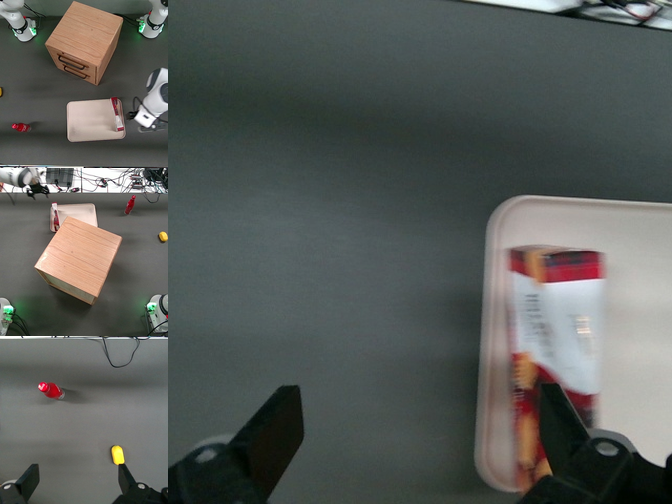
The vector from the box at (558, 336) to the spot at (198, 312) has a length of 295 millimeters.
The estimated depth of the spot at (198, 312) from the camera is 358 millimeters.
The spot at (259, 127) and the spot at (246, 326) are 170 millimeters apart.
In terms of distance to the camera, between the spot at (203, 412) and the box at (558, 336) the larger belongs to the spot at (203, 412).
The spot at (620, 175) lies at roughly 348 millimeters from the camera.
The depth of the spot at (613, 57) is 346 millimeters.
